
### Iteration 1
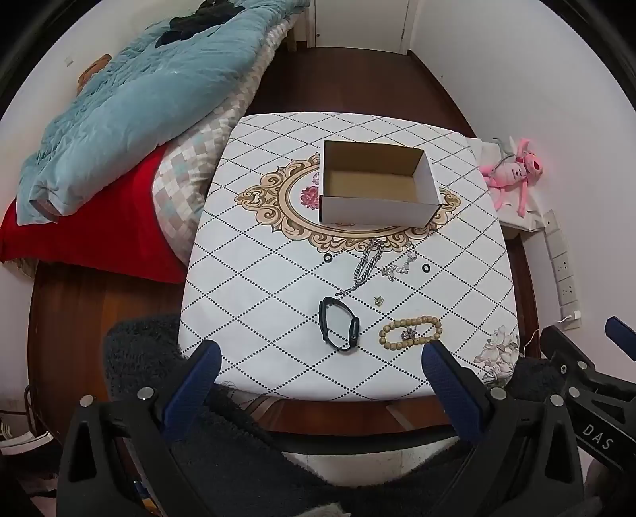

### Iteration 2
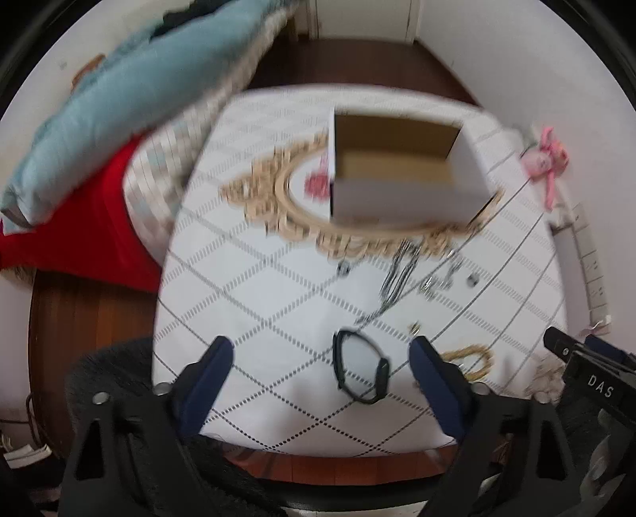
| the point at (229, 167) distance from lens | 0.30 m |
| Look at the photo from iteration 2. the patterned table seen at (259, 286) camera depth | 0.25 m |
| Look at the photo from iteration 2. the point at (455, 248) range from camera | 0.25 m |
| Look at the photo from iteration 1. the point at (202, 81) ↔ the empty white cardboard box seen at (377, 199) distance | 0.47 m |
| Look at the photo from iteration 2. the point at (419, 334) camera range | 0.22 m |
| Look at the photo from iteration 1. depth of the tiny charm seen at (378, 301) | 0.33 m |
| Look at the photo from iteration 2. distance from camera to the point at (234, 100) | 0.37 m |
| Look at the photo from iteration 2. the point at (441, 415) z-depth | 0.07 m |
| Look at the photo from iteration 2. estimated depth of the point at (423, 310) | 0.23 m |
